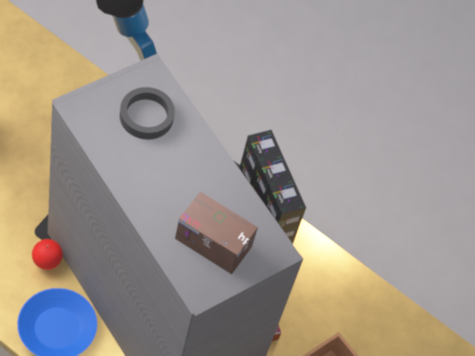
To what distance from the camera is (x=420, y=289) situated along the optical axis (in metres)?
3.883

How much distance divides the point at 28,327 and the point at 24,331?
1.6 centimetres

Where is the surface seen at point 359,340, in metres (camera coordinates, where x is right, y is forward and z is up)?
(0.261, 2.924, -0.348)

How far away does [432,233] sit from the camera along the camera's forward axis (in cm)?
398.2

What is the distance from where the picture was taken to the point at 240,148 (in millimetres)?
4043

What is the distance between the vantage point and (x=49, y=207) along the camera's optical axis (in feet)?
9.357

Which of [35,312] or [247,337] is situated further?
[35,312]

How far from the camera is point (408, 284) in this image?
3.887 meters

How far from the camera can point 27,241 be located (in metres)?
2.938

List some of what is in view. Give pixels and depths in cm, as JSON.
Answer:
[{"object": "plate", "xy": [57, 322], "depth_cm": 284.7}]

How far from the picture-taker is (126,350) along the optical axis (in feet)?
9.201

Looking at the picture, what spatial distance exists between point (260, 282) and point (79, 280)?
62.8cm

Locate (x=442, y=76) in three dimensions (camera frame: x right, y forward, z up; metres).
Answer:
(0.642, 4.282, 0.319)

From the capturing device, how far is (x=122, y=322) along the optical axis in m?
2.746

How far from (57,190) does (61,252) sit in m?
0.195

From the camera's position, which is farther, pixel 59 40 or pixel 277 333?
pixel 59 40

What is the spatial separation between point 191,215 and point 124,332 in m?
0.498

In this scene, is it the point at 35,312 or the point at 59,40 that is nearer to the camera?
the point at 35,312
